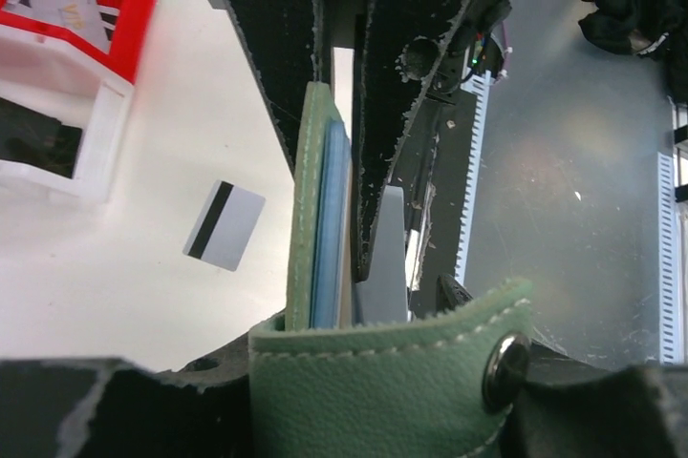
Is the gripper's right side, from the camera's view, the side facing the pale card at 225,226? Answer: no
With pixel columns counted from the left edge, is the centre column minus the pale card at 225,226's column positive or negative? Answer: positive
